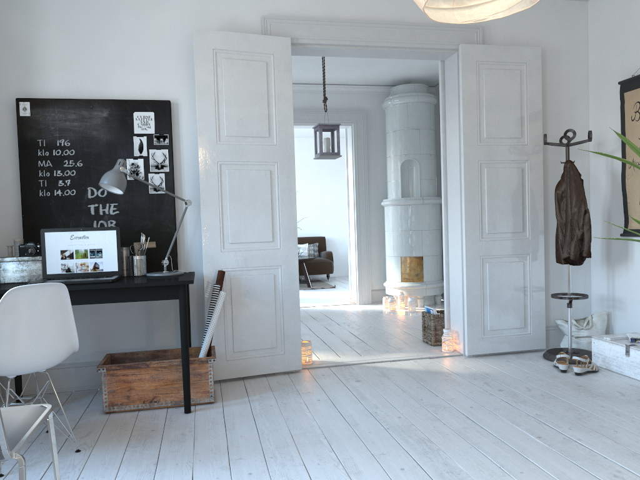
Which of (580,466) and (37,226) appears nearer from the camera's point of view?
(580,466)

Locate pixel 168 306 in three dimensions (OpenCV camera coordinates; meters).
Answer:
(-1.04, 0.39, 3.81)

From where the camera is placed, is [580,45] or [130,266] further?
[580,45]

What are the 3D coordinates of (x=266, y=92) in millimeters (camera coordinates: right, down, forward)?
(-366, -1081, 3791)

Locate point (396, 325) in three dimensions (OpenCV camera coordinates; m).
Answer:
(0.78, 0.77, 5.63)

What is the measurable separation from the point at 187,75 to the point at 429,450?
9.24 feet

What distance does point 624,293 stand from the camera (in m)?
4.14

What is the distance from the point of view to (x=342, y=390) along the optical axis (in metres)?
3.47

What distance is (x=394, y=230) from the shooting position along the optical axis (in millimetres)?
6836

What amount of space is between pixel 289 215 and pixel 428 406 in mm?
1584

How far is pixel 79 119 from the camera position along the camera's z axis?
3594 millimetres

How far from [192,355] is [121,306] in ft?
2.08

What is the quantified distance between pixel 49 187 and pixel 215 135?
1.12m

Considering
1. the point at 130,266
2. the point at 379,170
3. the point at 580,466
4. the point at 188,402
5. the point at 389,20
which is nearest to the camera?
the point at 580,466

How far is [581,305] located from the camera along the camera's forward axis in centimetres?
448

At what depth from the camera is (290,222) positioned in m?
3.88

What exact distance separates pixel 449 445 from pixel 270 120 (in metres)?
2.38

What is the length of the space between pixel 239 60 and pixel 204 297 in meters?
1.61

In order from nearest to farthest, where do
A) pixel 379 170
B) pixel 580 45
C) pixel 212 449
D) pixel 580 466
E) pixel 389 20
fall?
1. pixel 580 466
2. pixel 212 449
3. pixel 389 20
4. pixel 580 45
5. pixel 379 170

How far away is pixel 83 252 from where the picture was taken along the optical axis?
3.32 meters

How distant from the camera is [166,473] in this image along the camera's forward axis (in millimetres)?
2367

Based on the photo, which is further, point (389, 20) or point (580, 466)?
point (389, 20)

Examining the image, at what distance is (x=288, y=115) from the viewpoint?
12.6ft
